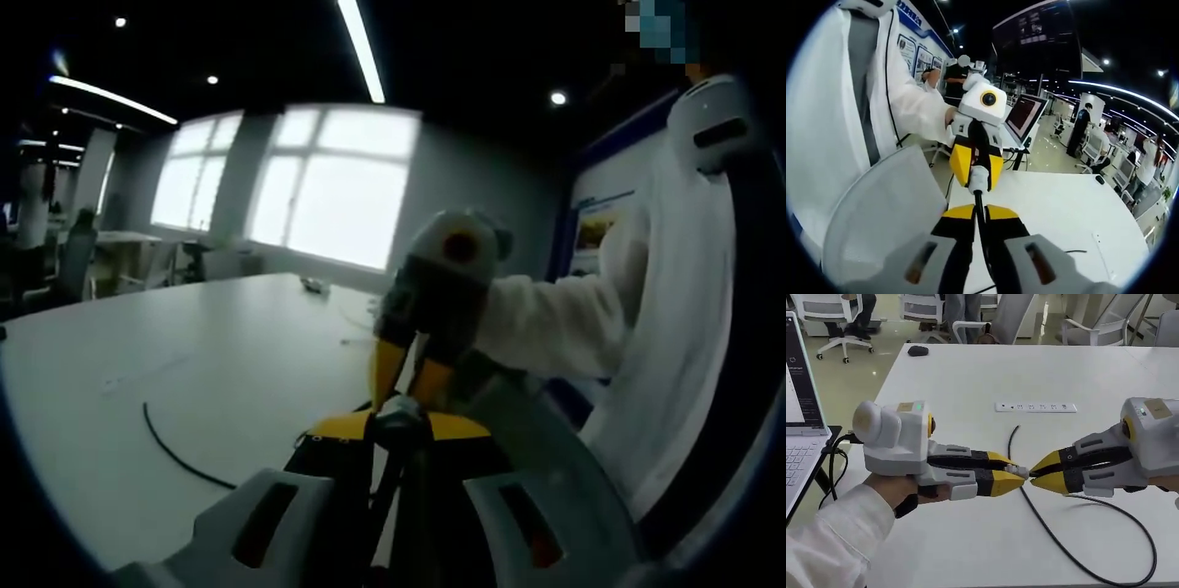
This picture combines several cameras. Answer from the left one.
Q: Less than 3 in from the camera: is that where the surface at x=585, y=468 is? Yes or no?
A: No
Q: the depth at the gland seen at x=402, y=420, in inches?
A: Around 3.8 in
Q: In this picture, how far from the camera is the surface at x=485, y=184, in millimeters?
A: Around 2286 mm
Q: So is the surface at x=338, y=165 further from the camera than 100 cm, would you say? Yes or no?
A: Yes
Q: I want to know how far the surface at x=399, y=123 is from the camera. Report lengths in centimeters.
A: Around 227.9 cm
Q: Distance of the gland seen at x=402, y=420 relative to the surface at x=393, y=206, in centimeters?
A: Around 251.7 cm
